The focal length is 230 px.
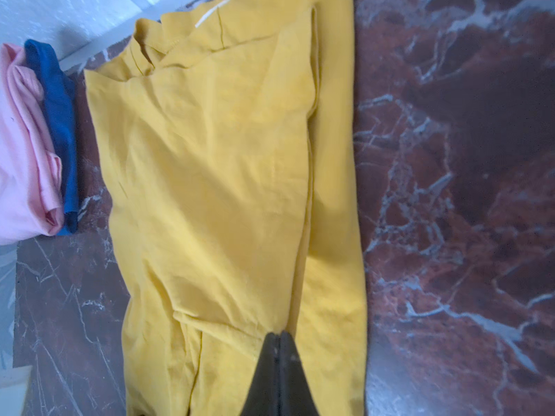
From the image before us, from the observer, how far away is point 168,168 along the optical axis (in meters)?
0.194

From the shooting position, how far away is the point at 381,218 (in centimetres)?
13.1

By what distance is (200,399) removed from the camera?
179 mm

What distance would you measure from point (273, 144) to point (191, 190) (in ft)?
0.248

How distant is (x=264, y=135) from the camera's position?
0.157 metres

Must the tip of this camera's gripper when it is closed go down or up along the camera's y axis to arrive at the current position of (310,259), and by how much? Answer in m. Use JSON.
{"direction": "up", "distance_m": 0.022}

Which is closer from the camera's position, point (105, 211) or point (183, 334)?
point (183, 334)

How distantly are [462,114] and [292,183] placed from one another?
0.092m

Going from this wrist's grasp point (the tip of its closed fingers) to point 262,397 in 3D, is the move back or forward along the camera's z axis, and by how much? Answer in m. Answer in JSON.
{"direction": "back", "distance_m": 0.032}

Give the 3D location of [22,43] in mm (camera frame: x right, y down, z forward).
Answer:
(-378, -230, 346)

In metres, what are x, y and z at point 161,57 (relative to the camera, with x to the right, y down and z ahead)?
(-0.109, -0.132, 0.220)

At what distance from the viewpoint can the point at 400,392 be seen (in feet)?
0.410

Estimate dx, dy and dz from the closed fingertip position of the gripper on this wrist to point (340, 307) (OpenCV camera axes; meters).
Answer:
(0.038, 0.003, 0.043)

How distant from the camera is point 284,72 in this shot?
150 mm

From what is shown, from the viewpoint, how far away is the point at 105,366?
0.266m

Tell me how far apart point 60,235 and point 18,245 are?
0.175 meters

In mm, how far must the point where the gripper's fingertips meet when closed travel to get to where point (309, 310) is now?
55

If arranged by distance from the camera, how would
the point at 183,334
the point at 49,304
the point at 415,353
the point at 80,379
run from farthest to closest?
the point at 49,304, the point at 80,379, the point at 183,334, the point at 415,353

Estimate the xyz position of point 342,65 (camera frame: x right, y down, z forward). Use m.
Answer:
(0.038, -0.079, 0.139)

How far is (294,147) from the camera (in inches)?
5.70

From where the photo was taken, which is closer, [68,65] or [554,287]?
[554,287]

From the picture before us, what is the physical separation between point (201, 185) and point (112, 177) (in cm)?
12.1

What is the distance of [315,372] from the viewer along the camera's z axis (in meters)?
0.141

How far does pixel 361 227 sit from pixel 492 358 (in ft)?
0.261

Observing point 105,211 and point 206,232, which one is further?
point 105,211

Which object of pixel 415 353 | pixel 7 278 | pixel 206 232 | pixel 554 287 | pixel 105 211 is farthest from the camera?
pixel 7 278

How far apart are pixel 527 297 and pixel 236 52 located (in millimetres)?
212
